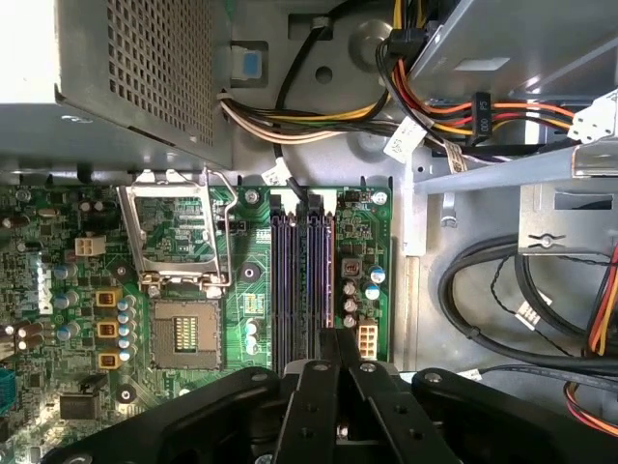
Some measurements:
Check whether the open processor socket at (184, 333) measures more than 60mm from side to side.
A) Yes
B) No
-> B)
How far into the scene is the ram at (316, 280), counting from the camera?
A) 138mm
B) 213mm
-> B)
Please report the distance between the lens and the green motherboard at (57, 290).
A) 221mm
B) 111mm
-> A)
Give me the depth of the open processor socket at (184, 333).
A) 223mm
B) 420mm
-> A)
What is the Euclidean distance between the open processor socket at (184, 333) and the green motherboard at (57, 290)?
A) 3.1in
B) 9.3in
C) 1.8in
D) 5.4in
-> A)
